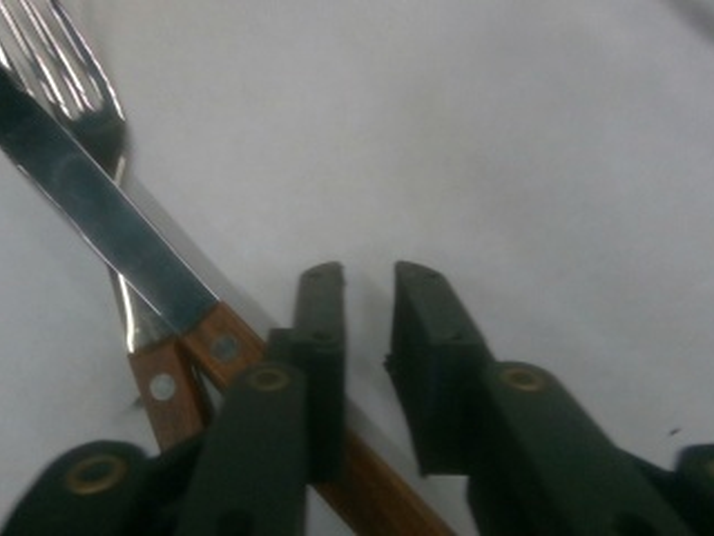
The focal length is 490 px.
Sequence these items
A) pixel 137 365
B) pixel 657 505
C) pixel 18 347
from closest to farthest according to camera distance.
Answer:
pixel 657 505 < pixel 137 365 < pixel 18 347

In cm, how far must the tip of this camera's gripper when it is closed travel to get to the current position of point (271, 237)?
3.0

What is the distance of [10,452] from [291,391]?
96mm

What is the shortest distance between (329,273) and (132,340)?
1.74 inches

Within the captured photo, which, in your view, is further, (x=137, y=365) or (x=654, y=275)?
(x=654, y=275)

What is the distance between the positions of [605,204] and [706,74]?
0.046 meters

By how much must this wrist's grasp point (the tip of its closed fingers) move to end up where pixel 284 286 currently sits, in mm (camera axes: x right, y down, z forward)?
(-20, -2, 10)

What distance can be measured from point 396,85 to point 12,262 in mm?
112

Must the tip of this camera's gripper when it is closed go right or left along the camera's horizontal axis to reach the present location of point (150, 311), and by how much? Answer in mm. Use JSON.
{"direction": "left", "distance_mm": 42}

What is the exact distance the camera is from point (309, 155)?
0.419ft

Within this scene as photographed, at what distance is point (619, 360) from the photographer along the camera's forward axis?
0.401 ft

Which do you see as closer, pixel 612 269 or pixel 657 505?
pixel 657 505

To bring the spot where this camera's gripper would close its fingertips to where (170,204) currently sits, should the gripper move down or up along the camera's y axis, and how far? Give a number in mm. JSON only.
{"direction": "up", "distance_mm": 23}

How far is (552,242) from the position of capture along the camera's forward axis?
12.6cm

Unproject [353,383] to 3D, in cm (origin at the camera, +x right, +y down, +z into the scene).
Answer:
(-0.1, 2.8, 11.9)

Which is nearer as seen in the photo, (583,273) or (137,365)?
(137,365)

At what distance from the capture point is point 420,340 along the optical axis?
0.260 feet

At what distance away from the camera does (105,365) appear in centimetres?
11.8

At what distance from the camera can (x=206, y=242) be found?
0.123 m

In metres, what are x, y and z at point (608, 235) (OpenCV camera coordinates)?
(0.063, -0.008, 0.127)

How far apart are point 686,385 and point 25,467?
16.3cm

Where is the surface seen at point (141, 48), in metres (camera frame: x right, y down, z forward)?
(-0.060, -0.061, 0.131)

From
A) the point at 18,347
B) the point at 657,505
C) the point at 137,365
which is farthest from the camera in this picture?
the point at 18,347

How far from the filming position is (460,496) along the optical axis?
0.345 feet

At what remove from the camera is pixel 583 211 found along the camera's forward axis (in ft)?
0.418

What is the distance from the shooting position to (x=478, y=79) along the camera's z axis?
0.132 m

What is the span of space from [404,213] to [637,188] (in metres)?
0.060
